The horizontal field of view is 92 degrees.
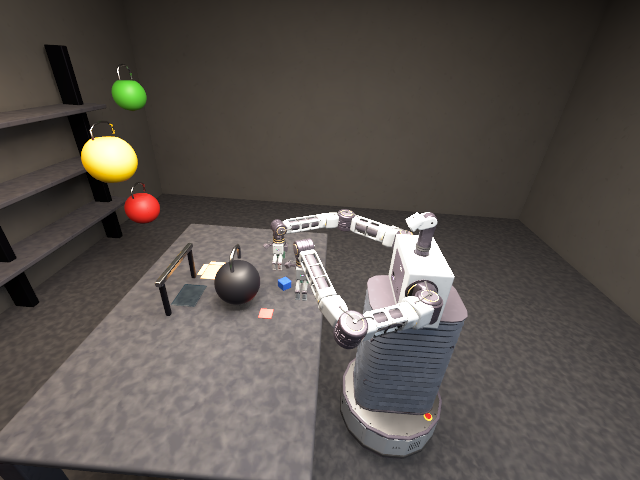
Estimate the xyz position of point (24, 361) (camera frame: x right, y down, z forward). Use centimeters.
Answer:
(-209.0, 85.9, 219.9)

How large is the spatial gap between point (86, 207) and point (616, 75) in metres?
5.83

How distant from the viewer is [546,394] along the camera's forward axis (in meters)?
2.20

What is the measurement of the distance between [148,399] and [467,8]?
4.70 m

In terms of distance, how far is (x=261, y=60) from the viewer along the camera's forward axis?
3.95 m

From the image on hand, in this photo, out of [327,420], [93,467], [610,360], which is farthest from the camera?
[610,360]

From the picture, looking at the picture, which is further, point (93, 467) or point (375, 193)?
point (375, 193)

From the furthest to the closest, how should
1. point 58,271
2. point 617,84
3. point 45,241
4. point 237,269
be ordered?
1. point 617,84
2. point 58,271
3. point 45,241
4. point 237,269

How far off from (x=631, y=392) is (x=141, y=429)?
314.4 centimetres

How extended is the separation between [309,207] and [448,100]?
2.38m

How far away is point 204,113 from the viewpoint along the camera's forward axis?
14.124 feet

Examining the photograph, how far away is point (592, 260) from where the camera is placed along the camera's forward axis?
3.44 m

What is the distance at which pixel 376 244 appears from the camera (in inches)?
153.92

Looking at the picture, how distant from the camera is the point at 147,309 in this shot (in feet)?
5.33

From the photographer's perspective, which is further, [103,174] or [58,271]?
[58,271]

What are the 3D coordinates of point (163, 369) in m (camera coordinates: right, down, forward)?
(-0.667, 0.552, 1.324)

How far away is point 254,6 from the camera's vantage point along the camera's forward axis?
12.068ft

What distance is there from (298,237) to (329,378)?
104.5cm

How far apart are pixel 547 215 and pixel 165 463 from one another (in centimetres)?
490.6

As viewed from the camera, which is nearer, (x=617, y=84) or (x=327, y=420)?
(x=327, y=420)

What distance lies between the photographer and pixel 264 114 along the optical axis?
427.0 cm

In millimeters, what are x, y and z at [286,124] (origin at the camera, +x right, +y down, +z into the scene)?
(-466, -1605, 4320)

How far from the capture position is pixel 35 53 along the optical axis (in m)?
2.70
